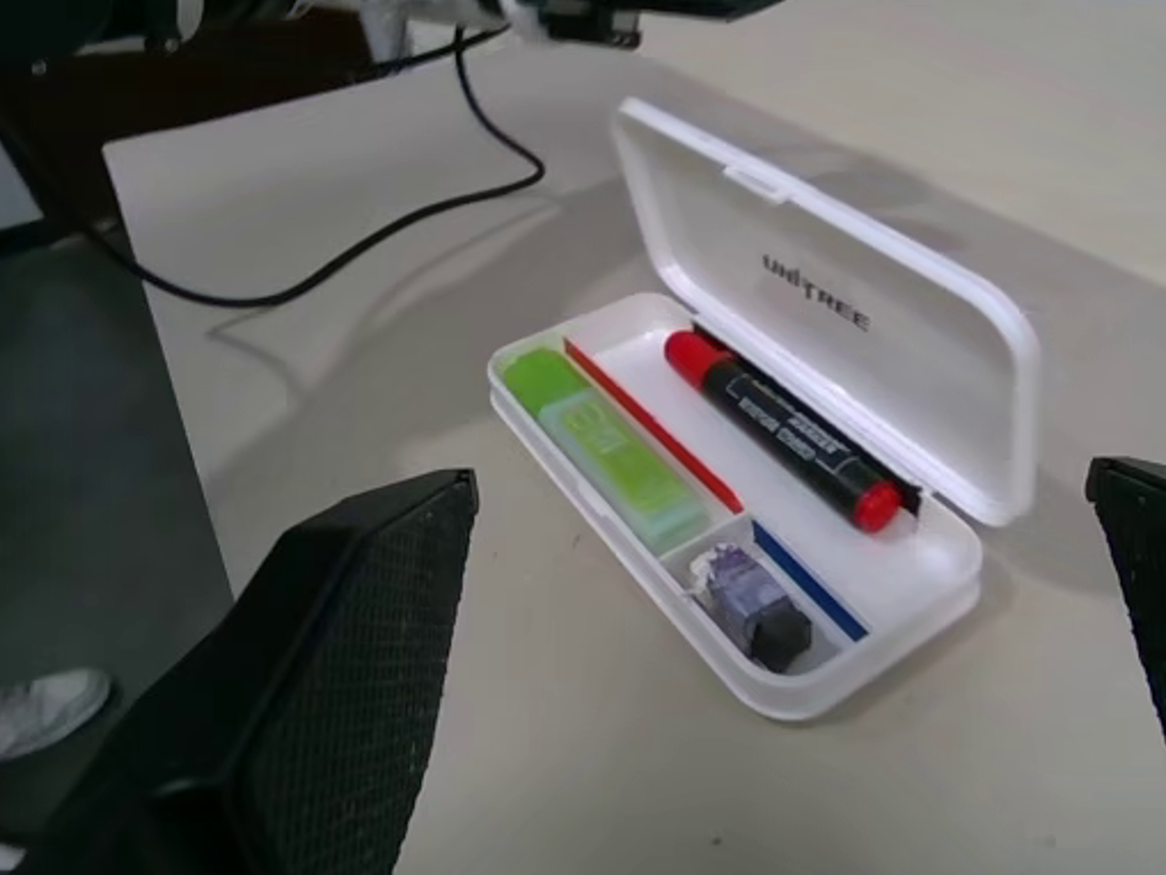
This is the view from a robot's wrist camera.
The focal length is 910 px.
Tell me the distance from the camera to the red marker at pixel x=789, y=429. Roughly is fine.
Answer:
0.32 m.
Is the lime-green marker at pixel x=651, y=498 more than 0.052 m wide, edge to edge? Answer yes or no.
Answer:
No.
